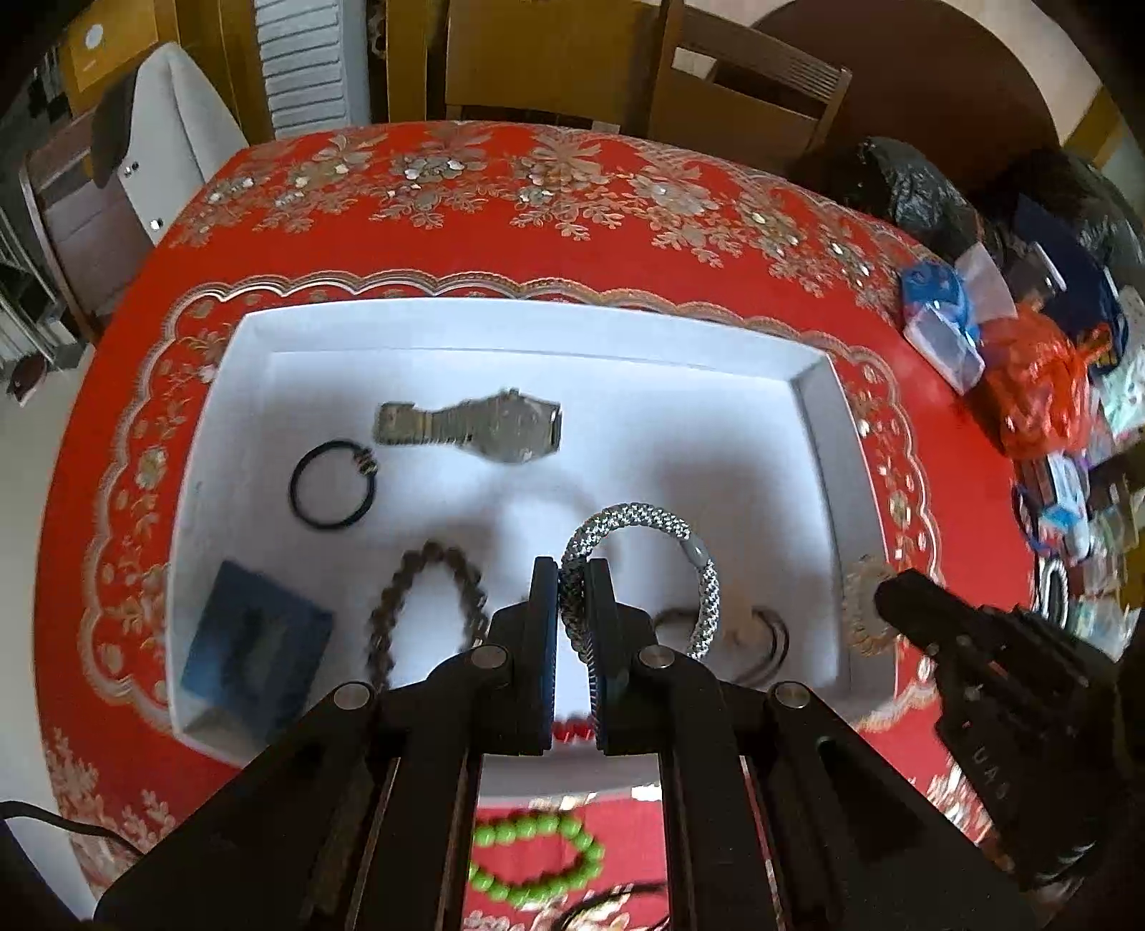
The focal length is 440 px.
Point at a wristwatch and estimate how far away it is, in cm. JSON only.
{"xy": [510, 425], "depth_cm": 19.6}
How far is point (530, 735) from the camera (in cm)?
6.2
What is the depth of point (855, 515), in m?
0.21
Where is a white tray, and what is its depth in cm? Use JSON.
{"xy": [729, 428], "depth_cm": 23.3}
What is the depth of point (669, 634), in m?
0.18
